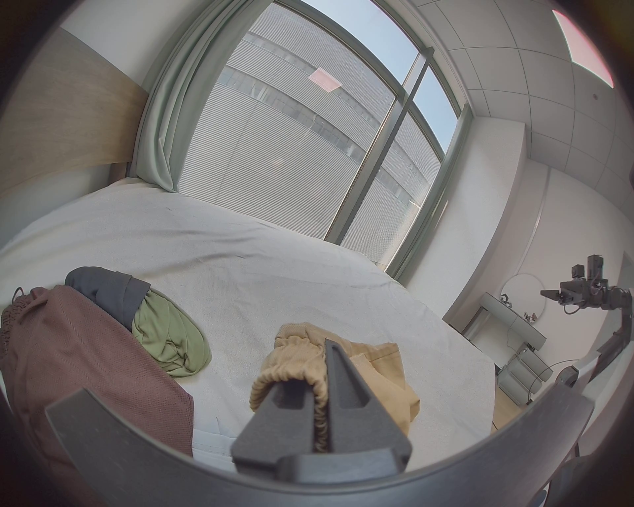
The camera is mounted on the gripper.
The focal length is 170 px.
**Estimate how far from the lens the surface at (355, 122) is. Answer in inches.**
About 47.8 inches from the camera.

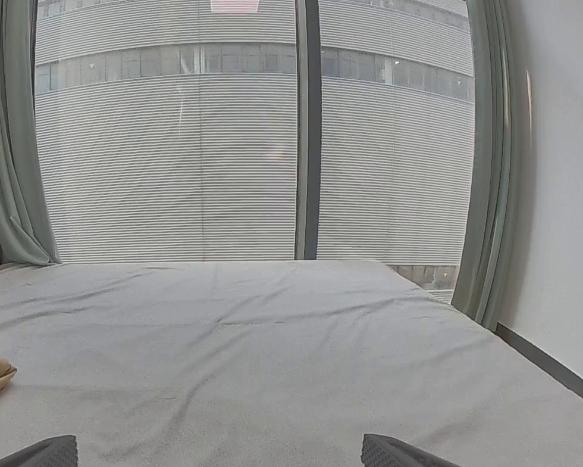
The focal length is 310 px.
**Estimate how far from the lens the surface at (19, 291) is. Answer in inches.**
About 32.7 inches from the camera.

